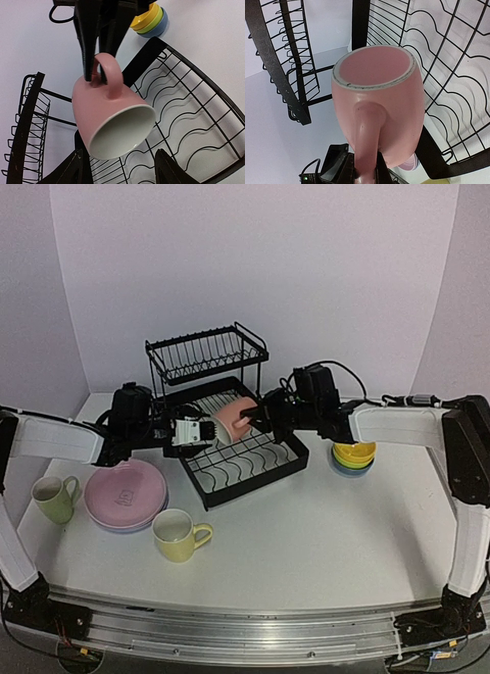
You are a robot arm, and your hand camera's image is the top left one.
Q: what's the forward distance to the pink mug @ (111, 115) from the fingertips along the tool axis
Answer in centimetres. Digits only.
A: 2.0
